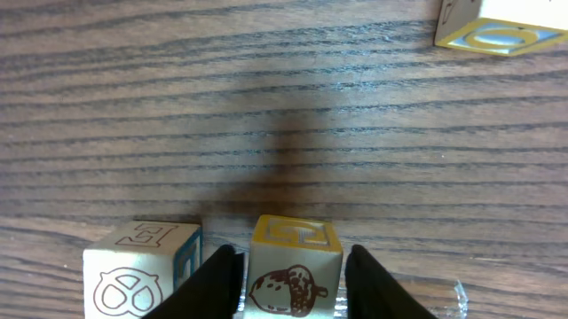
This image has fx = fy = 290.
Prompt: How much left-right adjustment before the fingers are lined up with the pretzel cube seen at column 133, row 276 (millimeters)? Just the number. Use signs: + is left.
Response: 48

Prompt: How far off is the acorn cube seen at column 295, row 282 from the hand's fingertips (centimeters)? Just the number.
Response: 1.0

